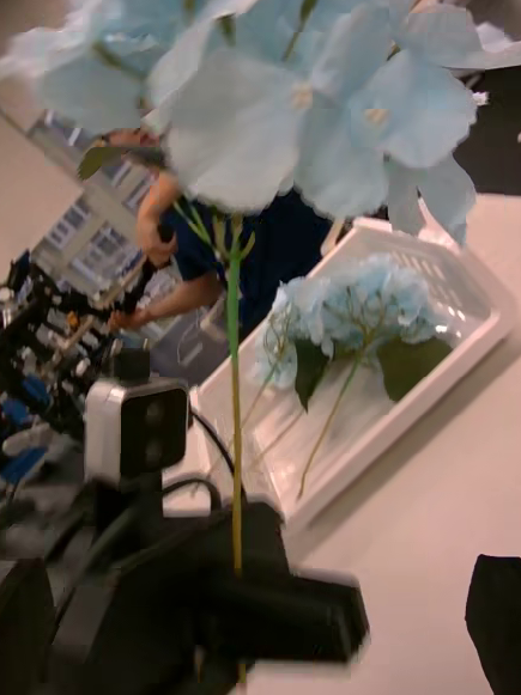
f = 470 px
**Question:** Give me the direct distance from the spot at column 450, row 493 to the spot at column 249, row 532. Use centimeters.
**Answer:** The distance separating the spot at column 450, row 493 and the spot at column 249, row 532 is roughly 28.3 centimeters.

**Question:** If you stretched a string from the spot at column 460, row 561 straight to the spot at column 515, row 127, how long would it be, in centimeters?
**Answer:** Measured in 3D, the distance from the spot at column 460, row 561 to the spot at column 515, row 127 is 254.8 centimeters.

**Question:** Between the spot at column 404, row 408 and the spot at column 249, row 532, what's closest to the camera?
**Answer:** In the depth comparison of the spot at column 404, row 408 and the spot at column 249, row 532, the closer one is the spot at column 249, row 532.

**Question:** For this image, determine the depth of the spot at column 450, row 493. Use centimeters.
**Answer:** The z-distance from the camera to the spot at column 450, row 493 is 43.1 centimeters.

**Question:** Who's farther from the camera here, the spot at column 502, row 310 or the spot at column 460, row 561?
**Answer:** Of the pair the spot at column 502, row 310 and the spot at column 460, row 561, the one farther out is the spot at column 502, row 310.

